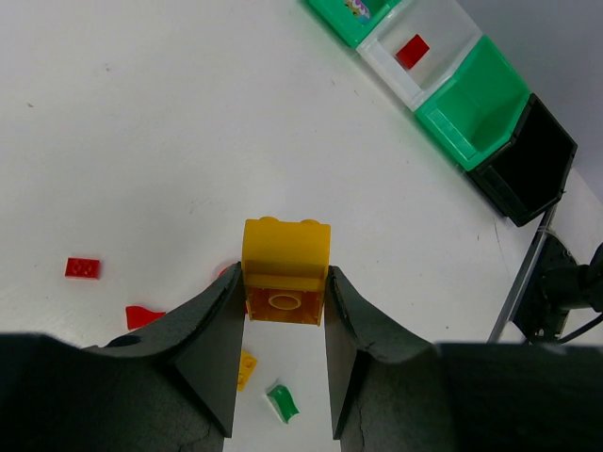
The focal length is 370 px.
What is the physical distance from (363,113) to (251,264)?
43.2 cm

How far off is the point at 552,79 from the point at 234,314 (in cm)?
74.6

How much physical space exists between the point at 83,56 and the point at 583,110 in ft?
2.495

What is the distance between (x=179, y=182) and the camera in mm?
374

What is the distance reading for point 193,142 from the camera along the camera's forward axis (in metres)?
0.393

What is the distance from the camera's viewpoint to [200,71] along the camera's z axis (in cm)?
42.0

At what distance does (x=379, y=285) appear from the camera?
17.59 inches

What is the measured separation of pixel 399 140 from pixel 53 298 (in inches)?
17.99

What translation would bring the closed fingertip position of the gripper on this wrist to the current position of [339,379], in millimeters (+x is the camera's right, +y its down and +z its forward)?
(15, 19, -60)

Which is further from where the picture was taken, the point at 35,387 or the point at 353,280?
the point at 353,280

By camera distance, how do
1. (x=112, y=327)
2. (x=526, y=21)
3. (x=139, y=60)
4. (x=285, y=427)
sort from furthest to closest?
1. (x=526, y=21)
2. (x=139, y=60)
3. (x=285, y=427)
4. (x=112, y=327)

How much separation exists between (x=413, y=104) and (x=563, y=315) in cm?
40.2

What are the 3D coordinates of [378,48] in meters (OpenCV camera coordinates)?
(0.107, -0.247, 0.502)

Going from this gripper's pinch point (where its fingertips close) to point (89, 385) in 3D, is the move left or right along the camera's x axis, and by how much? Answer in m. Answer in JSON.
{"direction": "left", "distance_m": 0.020}

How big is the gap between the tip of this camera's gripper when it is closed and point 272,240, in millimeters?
21

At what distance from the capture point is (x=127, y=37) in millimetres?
393

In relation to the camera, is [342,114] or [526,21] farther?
[526,21]

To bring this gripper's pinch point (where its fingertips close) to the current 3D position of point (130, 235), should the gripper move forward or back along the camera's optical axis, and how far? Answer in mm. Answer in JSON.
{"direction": "forward", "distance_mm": 191}

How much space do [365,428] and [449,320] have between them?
460 mm

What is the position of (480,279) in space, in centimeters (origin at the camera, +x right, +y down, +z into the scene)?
(26.0, 7.3, 52.7)

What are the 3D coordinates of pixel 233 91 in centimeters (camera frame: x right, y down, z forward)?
(-7.9, -16.1, 43.2)

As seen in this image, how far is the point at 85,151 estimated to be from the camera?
34.3 cm

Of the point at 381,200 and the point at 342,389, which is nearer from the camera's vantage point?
the point at 342,389

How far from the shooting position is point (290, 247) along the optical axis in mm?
133

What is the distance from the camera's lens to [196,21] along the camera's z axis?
1.434 ft

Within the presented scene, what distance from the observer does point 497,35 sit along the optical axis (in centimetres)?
63.7

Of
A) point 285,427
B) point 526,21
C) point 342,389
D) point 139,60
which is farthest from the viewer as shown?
point 526,21
